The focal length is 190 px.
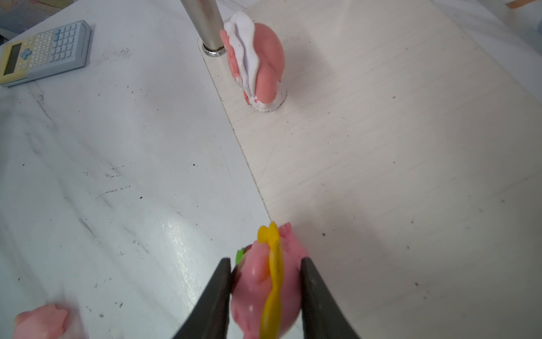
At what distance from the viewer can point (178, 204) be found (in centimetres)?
22.4

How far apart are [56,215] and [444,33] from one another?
0.459 metres

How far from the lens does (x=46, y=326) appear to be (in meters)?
0.192

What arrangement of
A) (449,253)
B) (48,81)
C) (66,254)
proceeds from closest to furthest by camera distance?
(449,253) < (66,254) < (48,81)

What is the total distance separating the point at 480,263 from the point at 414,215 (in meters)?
0.040

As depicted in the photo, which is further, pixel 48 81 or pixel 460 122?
pixel 48 81

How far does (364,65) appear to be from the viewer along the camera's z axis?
0.158 m

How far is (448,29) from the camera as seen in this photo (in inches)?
6.03

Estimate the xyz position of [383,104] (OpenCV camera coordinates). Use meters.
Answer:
(0.092, -0.042, 0.147)

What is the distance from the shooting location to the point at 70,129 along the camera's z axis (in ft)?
0.926

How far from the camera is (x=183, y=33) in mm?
294

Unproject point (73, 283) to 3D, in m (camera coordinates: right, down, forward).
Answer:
(-0.223, 0.132, 0.221)

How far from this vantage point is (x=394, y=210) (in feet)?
0.416

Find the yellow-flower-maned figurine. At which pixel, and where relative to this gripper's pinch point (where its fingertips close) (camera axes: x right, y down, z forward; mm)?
(264,288), offset (-1, -6, -24)

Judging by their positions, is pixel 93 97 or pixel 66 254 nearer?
pixel 66 254

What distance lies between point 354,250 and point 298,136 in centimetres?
8.5

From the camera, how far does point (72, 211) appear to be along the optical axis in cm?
24.6

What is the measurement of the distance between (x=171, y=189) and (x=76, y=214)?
0.435ft
